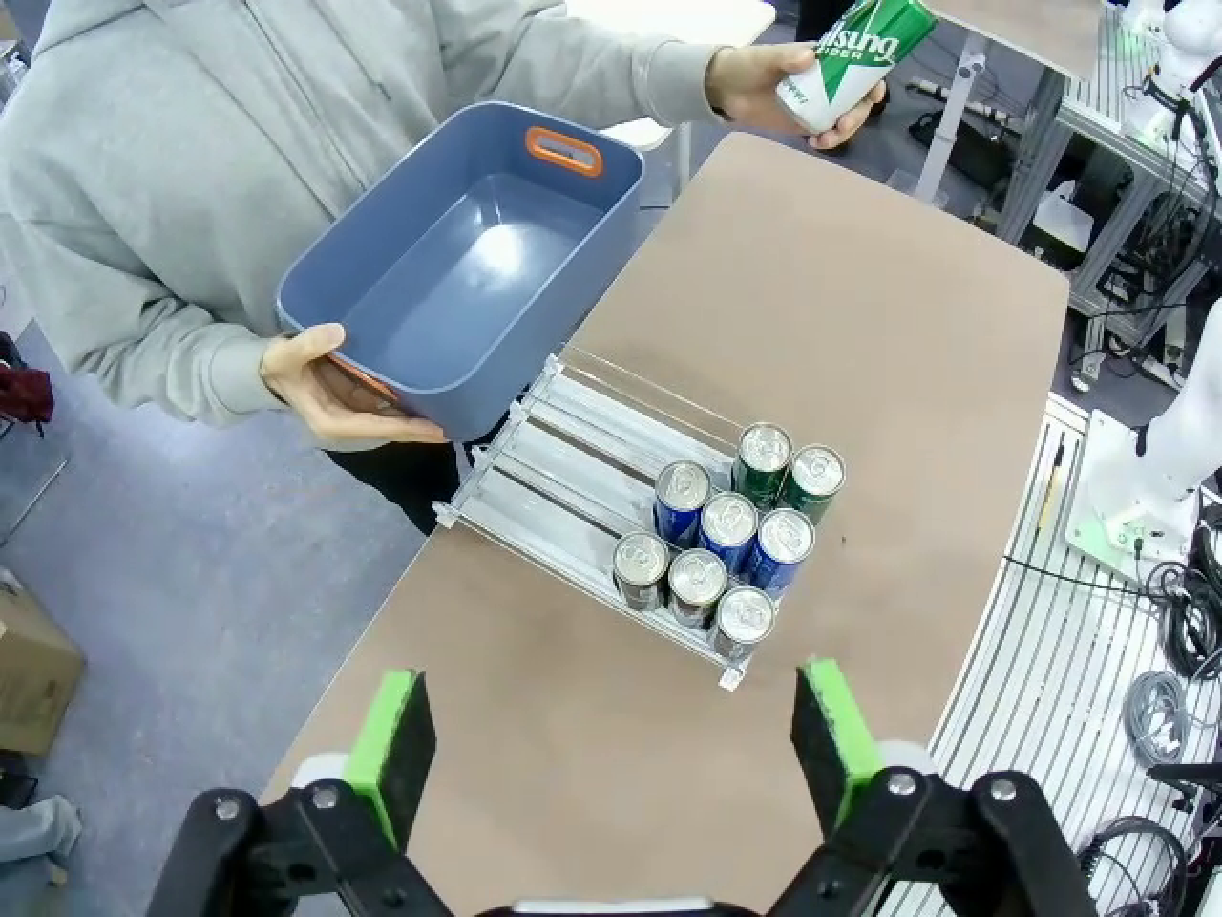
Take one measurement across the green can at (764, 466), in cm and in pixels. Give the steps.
Actual span ≈ 4.8 cm
Edges: (735, 459), (785, 471)
Span in pixels = √((785 - 735)² + (471 - 459)²) = 51 px
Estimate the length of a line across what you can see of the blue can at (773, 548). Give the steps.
Actual span ≈ 4.5 cm
Edges: (757, 540), (801, 562)
Span in pixels = √((801 - 757)² + (562 - 540)²) = 49 px
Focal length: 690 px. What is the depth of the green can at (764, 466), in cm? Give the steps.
Depth = focal length · actual span / span in pixels = 690 · 4.8 / 51 = 64.9 cm
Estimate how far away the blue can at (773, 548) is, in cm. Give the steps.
Depth = focal length · actual span / span in pixels = 690 · 4.5 / 49 = 63.4 cm
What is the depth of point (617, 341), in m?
0.86
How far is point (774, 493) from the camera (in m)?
0.67
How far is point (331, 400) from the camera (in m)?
0.53
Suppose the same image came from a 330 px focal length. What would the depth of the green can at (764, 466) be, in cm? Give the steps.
Depth = focal length · actual span / span in pixels = 330 · 4.8 / 51 = 31.1 cm
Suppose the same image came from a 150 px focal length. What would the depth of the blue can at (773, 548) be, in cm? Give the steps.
Depth = focal length · actual span / span in pixels = 150 · 4.5 / 49 = 13.8 cm
